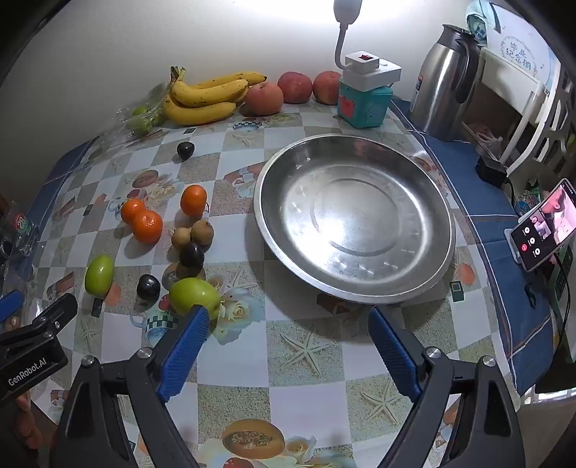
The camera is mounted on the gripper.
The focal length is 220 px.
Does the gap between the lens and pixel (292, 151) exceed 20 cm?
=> yes
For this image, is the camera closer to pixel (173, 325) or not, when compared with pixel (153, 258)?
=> yes
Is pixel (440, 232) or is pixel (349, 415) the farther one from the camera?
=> pixel (440, 232)
